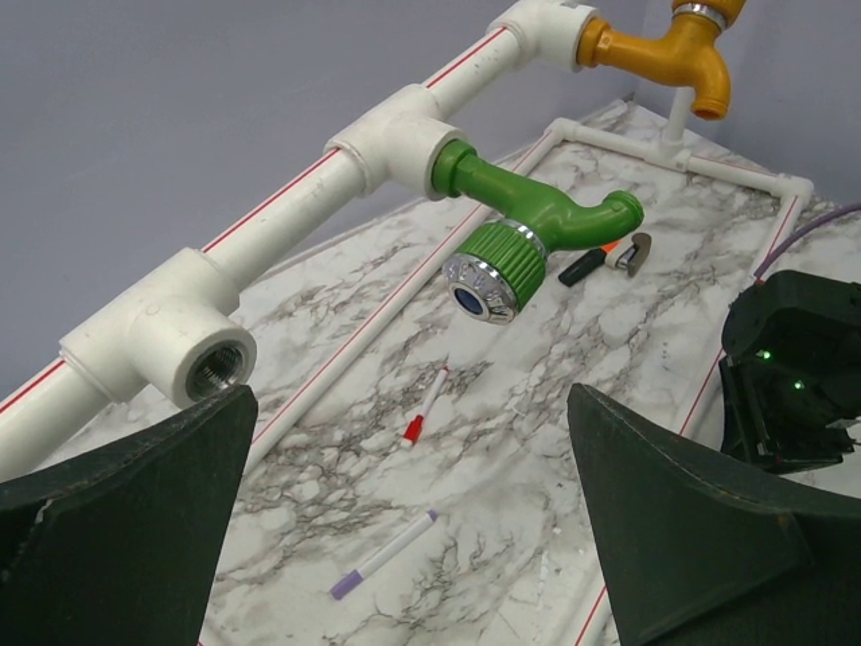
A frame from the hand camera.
* **the mustard-orange faucet located at (659, 55) depth along approach from fingertips:** 24.0 cm
* **gripper lateral delta to the empty tee joint located at (203, 355):** left 7.9 cm
* **the mustard-orange faucet located at (659, 55) lateral offset from the jaws:** right 14.0 cm
* **the green faucet located at (538, 222) left-right relation to gripper:** right
* **the purple-tipped pen located at (384, 555) separation from fingertips:** 41.8 cm
* **fingertip advance needed to reach the empty tee joint located at (203, 355):** 3.7 cm
